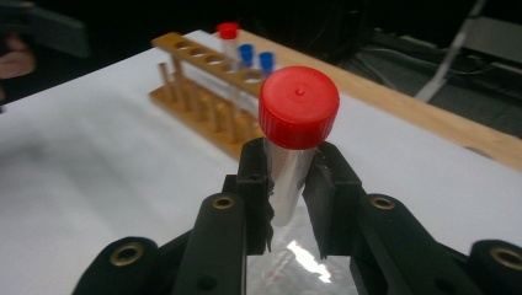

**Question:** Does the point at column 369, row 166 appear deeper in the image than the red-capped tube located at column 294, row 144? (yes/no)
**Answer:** Yes

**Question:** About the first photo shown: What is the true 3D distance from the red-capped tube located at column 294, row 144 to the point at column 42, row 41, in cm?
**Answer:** 24.2 cm

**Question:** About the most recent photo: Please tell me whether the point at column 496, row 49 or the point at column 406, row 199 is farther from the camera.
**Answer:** The point at column 496, row 49

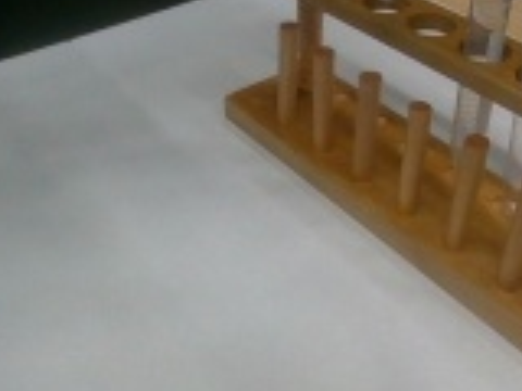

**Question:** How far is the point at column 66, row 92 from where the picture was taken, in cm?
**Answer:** 45.3 cm

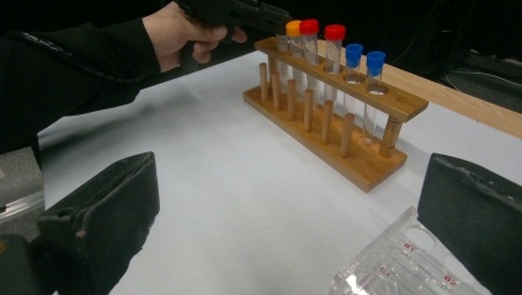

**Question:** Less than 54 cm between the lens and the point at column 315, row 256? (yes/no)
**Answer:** Yes

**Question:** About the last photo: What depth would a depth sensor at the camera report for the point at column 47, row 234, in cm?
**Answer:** 5.3 cm

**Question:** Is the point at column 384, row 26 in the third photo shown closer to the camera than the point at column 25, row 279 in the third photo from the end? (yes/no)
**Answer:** No

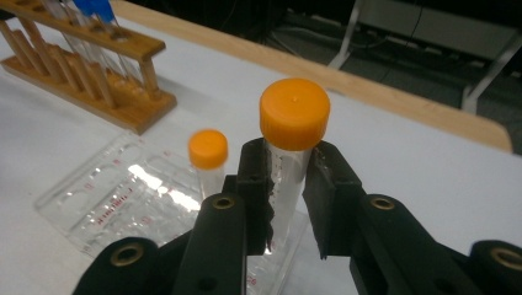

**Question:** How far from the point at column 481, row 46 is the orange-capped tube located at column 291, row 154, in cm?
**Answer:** 173.4 cm

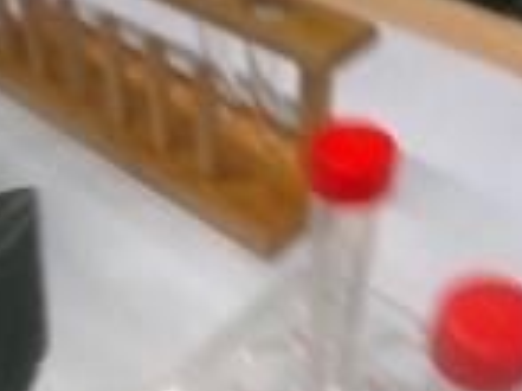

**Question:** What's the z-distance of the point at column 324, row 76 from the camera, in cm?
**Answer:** 31.4 cm

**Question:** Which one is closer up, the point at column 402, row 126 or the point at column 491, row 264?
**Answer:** The point at column 491, row 264

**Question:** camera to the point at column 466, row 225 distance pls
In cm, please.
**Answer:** 34.7 cm

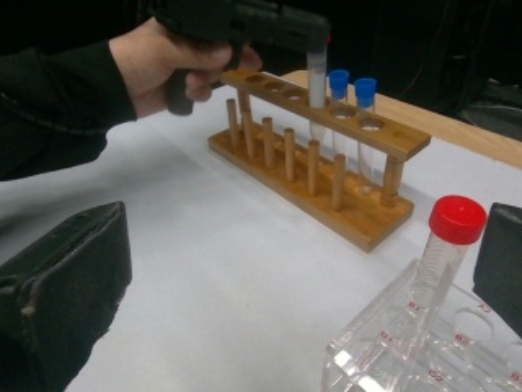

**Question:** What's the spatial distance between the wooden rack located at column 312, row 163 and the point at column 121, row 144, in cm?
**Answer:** 28.0 cm

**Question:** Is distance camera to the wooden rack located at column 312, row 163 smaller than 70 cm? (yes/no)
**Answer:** Yes

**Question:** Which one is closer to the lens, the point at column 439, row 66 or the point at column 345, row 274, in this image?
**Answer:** The point at column 345, row 274

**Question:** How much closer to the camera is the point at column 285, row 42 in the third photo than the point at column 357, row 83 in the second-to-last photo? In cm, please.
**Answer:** 8.4 cm

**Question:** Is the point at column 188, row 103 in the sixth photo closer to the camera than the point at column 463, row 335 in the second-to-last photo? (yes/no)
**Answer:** No

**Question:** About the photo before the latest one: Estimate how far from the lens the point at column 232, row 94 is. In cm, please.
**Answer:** 43.1 cm

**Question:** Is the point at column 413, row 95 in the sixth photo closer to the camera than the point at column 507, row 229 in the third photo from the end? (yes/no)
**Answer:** No

